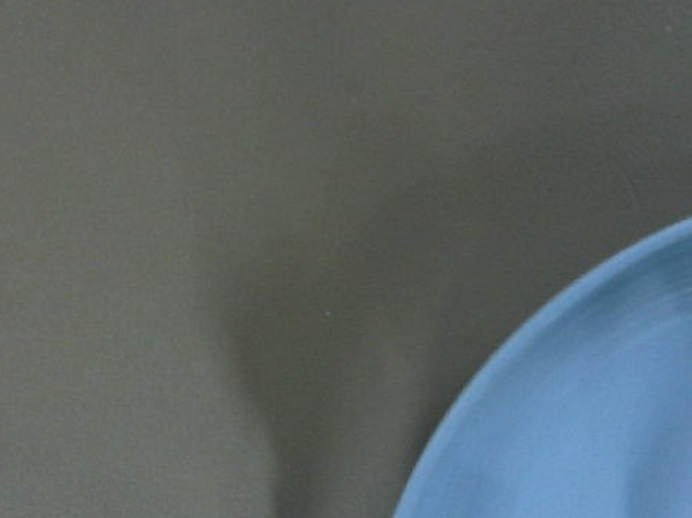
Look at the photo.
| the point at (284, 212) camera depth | 15.5 cm |
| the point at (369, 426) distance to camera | 16.2 cm |
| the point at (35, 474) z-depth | 16.1 cm |
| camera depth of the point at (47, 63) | 14.9 cm |
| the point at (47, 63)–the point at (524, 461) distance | 13.6 cm |
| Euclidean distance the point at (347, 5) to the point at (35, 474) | 12.7 cm |
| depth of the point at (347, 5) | 14.9 cm |
